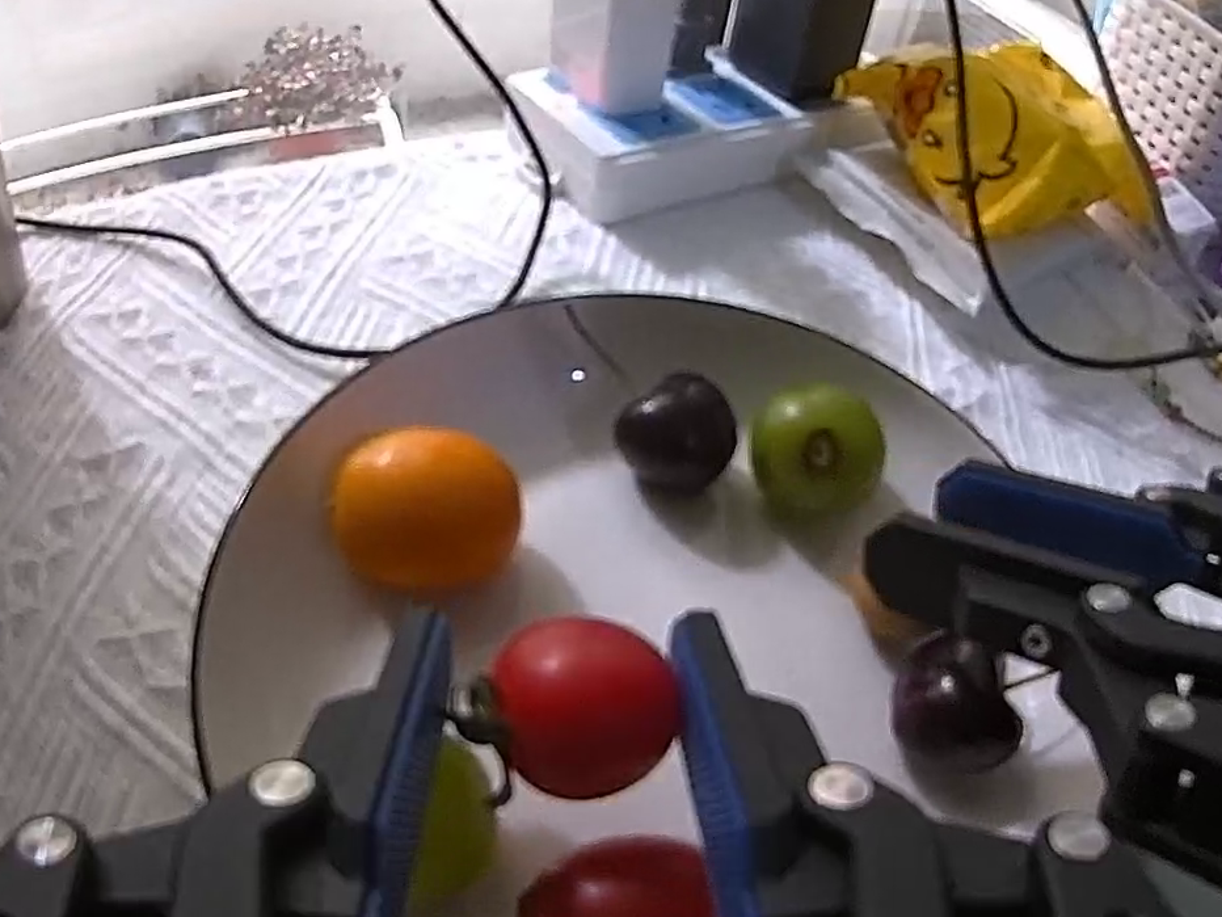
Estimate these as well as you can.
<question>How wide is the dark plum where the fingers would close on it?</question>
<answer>2.7 centimeters</answer>
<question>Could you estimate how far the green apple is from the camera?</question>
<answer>17.0 centimeters</answer>
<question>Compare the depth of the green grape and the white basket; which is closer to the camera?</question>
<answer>The green grape</answer>
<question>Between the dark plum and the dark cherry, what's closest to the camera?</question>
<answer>The dark cherry</answer>
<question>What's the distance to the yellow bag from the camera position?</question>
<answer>23.2 centimeters</answer>
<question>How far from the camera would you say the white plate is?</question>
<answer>15.0 centimeters</answer>
